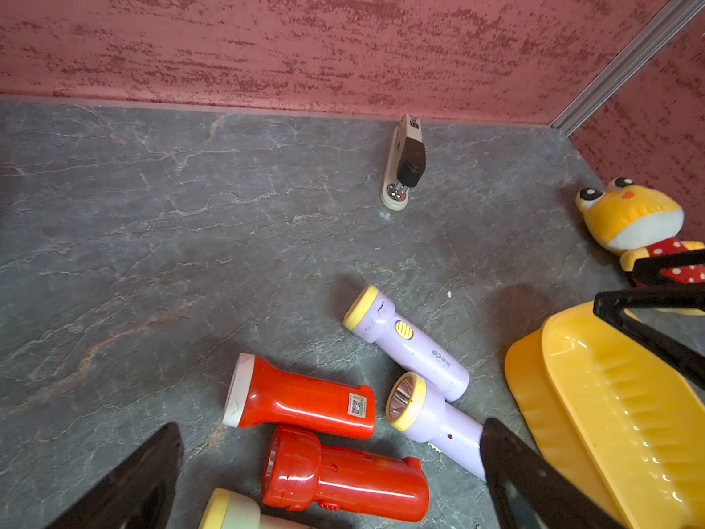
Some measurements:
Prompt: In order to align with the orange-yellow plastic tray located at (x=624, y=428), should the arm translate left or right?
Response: right

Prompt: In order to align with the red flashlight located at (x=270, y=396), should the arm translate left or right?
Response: left

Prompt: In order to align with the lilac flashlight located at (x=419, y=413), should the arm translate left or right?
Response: right

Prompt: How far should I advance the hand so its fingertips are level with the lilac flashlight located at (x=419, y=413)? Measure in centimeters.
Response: 9.9 cm

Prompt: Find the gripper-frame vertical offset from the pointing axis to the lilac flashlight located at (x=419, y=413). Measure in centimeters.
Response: down by 11.5 cm

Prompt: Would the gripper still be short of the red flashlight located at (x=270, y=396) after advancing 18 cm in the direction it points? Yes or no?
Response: no

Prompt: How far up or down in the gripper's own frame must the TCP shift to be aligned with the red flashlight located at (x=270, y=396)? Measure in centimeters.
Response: down by 8.8 cm

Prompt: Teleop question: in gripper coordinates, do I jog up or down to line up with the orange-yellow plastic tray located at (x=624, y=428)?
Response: down

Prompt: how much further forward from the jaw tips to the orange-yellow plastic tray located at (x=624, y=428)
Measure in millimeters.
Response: 156 mm

